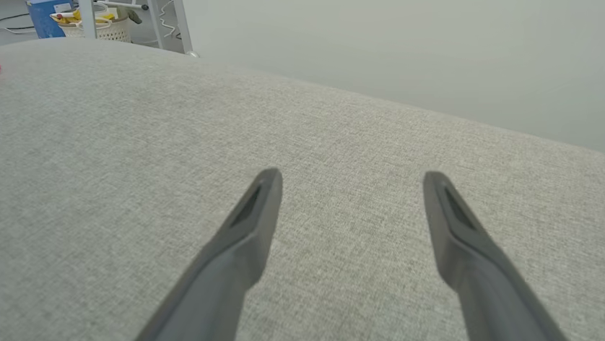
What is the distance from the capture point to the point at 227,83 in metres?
0.318

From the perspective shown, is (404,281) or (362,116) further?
(362,116)

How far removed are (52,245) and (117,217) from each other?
2.7 centimetres

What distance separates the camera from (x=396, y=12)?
0.457 m

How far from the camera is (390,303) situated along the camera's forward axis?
132 mm

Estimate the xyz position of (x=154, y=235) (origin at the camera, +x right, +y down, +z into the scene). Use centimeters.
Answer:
(-6.4, 2.8, 16.5)

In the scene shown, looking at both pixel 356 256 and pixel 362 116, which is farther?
pixel 362 116

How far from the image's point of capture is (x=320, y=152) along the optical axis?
0.701 feet

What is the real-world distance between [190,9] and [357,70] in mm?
368

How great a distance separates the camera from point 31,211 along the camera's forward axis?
182mm

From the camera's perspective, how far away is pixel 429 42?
0.453 meters

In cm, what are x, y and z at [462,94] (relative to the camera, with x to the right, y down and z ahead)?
(22.1, -10.5, 46.5)

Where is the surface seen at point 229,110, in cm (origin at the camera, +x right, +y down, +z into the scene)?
(-5.3, -4.4, 26.3)

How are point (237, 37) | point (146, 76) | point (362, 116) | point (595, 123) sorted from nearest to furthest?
point (362, 116)
point (146, 76)
point (595, 123)
point (237, 37)

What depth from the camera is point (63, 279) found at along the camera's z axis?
0.489 ft

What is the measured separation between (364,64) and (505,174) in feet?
1.213

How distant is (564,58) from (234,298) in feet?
1.513

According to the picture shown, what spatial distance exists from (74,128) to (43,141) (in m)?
0.019

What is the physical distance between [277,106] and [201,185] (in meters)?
0.104

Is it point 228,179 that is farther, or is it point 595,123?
point 595,123

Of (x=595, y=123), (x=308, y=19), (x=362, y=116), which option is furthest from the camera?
(x=308, y=19)

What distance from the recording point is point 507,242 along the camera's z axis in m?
0.153

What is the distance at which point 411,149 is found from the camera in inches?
8.58
